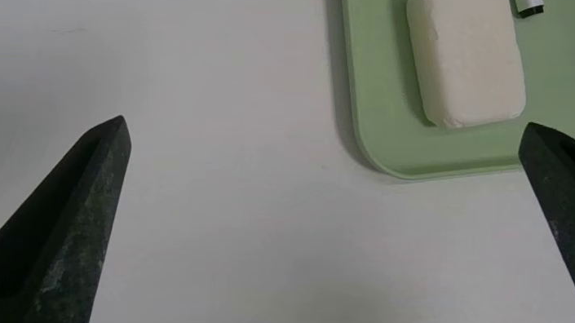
The white block at pixel (466, 52) lies at roughly 30.0 cm from the camera.
The distance between the lens and pixel (130, 55) is 27.5 cm.
Pixel (417, 162) sits deeper in the scene than pixel (2, 90), by 6.2 cm.
From where the picture was taken, pixel (233, 123) is about 29.0 cm away.
For pixel (2, 274) versus pixel (79, 49), closer to the camera is pixel (2, 274).
Measured point to point, pixel (216, 301) and the white block at pixel (466, 52) are 19.8 cm apart.
In this image, the depth of pixel (216, 301) is roughly 28.4 cm.
